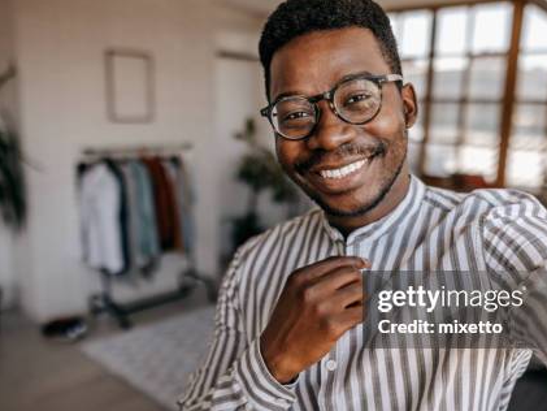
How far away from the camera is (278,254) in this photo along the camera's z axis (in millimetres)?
1056

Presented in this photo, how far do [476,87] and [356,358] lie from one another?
4.82 meters

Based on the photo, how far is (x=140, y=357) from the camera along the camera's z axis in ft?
10.9

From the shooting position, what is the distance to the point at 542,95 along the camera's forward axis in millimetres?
4777

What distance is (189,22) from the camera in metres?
4.39

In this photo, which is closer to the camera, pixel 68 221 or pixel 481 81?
pixel 68 221

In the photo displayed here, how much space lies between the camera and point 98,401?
2791 mm

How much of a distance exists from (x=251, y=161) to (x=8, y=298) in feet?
8.53

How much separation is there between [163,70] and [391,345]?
3.89 metres

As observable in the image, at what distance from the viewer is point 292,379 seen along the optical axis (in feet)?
2.35

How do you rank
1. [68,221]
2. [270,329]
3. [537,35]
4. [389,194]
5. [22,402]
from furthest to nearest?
[537,35] → [68,221] → [22,402] → [389,194] → [270,329]

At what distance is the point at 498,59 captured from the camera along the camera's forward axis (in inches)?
190

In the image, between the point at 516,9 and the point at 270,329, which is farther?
the point at 516,9

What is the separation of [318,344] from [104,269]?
11.3 feet

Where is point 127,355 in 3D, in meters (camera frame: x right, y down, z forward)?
(-0.98, 1.02, 3.34)

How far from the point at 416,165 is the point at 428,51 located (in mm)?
1206

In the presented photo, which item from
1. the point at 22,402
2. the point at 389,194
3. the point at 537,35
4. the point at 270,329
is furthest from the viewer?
the point at 537,35

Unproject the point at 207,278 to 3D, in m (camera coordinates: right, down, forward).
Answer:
(-0.60, 0.67, 4.49)

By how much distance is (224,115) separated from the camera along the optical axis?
213 inches

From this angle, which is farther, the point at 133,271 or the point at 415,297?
the point at 133,271

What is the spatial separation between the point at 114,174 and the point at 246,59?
7.73 feet

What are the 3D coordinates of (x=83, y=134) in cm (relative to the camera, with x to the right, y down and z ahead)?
(-146, -54, 388)

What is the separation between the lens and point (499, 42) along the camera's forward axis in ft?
15.6
